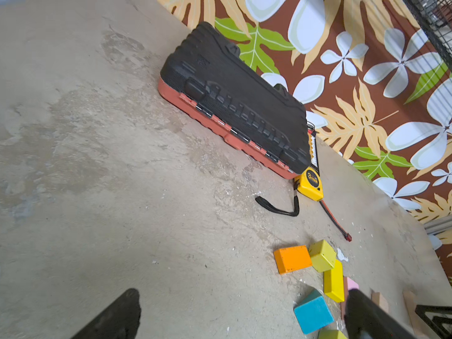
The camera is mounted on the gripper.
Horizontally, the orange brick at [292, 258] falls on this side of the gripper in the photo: right
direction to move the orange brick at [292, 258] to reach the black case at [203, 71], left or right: left
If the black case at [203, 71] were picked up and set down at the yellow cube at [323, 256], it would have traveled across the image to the right.
